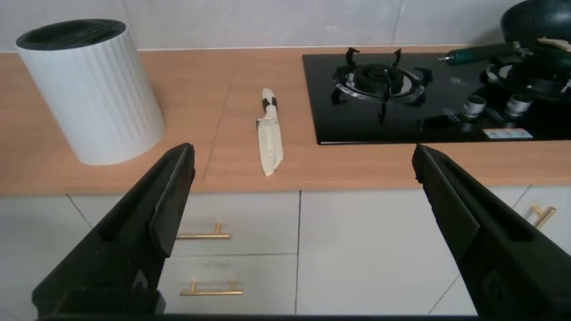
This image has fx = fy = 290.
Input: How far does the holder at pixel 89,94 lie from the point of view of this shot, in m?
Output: 0.399 metres
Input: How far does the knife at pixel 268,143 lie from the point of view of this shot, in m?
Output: 0.504 metres
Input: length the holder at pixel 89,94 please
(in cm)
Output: 22.8 centimetres
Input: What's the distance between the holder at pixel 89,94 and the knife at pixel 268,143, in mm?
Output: 271 millimetres
